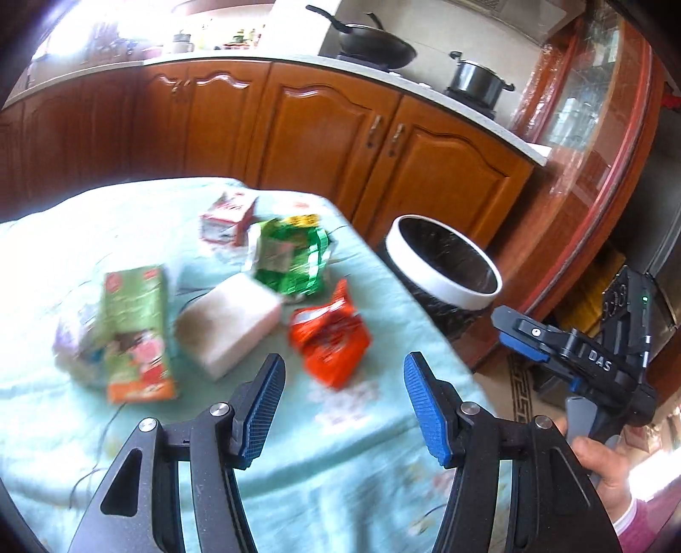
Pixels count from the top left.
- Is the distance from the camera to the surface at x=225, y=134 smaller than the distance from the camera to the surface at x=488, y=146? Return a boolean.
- false
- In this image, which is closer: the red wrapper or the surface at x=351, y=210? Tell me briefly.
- Going with the red wrapper.
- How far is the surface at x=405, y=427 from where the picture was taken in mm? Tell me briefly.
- That's 210 mm.
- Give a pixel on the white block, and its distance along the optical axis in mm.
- x=232, y=323, 195 mm
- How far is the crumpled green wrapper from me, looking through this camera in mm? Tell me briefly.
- Close to 260 mm.
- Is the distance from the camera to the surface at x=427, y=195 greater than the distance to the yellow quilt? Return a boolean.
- I don't see the yellow quilt anywhere in the frame.
